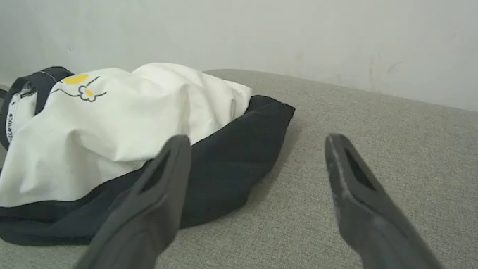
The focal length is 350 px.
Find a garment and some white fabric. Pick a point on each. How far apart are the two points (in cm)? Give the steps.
Garment: pixel (236, 153), depth ≈ 29.9 cm
White fabric: pixel (114, 111), depth ≈ 31.7 cm
Offset across the image ≈ 11.9 cm
Depth offset = 31.7 - 29.9 = 1.8 cm
Straight-line distance = √(offset across the image² + depth offset²) = √(11.9² + 1.8²) = 12.0 cm
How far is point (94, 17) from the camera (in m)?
0.888
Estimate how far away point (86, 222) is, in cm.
26.6
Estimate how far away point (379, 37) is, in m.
0.614
